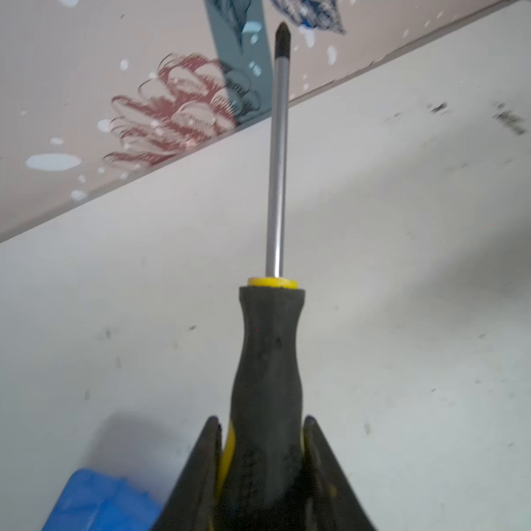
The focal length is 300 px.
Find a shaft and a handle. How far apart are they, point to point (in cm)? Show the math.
Shaft: at (282, 36), depth ≈ 9.4 cm
Handle: at (262, 489), depth ≈ 6.5 cm
Difference in the image plane ≈ 11.3 cm
Depth difference = 9.4 - 6.5 = 2.9 cm
Distance = √(difference in the image plane² + depth difference²) = √(11.3² + 2.9²) = 11.7 cm
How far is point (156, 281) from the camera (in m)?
0.364
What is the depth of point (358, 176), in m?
0.402
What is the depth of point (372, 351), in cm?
29.0
